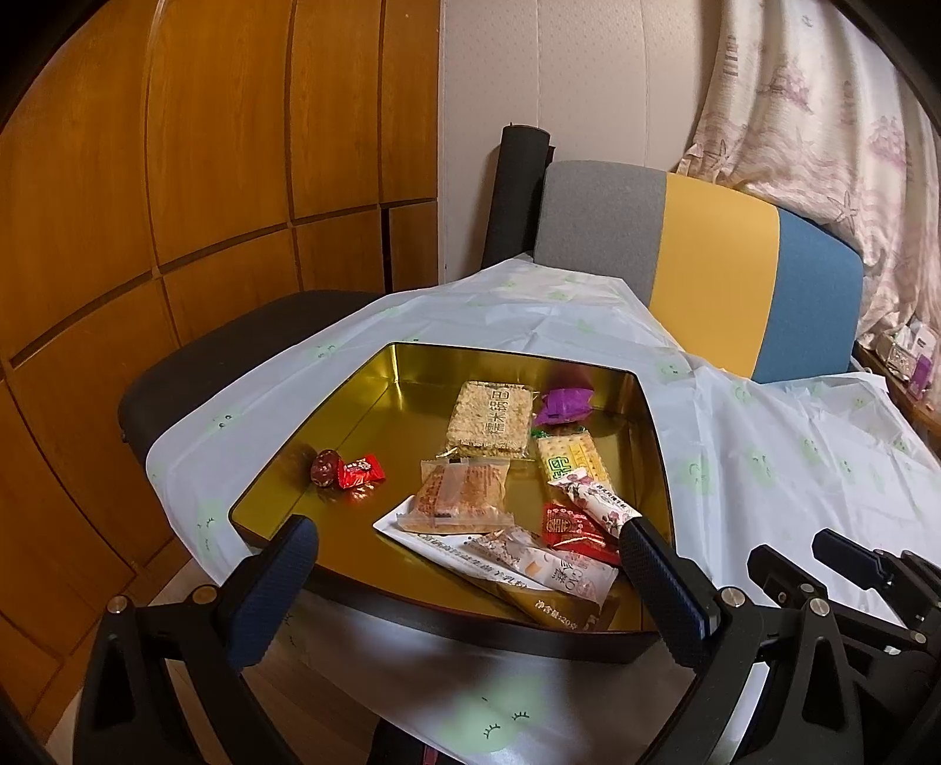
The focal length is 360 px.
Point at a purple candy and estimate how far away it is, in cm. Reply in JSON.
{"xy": [565, 405], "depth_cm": 33.2}
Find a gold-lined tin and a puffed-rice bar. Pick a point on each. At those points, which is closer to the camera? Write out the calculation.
Gold-lined tin: at (377, 377), depth ≈ 38.7 cm
Puffed-rice bar: at (489, 418), depth ≈ 33.1 cm
Depths: 33.1 < 38.7
Closer: puffed-rice bar
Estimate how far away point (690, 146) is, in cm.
80.1
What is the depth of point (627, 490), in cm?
28.0
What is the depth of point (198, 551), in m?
0.236
